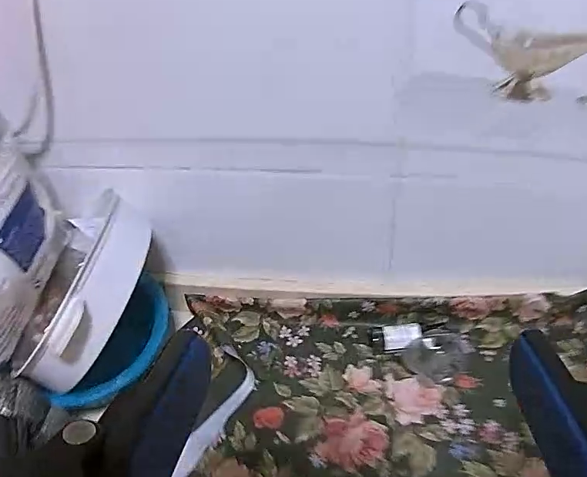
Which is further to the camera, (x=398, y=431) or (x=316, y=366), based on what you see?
(x=316, y=366)

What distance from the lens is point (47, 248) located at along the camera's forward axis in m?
0.357

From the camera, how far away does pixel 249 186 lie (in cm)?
41.1

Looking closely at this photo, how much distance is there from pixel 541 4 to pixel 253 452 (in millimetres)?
426

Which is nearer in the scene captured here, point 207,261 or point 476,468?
point 476,468

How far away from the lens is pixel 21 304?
1.047 ft

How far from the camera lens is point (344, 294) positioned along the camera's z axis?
1.532ft

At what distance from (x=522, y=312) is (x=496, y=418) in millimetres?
125

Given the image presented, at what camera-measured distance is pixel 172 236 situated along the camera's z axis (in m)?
0.453

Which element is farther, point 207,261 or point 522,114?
point 207,261

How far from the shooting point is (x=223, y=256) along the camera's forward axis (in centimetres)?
46.1

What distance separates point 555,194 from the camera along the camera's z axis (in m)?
0.381

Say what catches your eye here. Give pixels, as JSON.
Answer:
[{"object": "clear wrapper scrap", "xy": [421, 346]}]

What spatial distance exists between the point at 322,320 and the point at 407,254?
0.110m

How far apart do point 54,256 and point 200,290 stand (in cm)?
16.4

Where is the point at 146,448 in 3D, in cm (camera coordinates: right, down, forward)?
(-2.8, 3.9, 8.0)

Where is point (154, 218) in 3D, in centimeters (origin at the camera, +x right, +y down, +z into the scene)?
(-13.5, -1.8, 44.3)

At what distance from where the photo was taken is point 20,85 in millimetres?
368
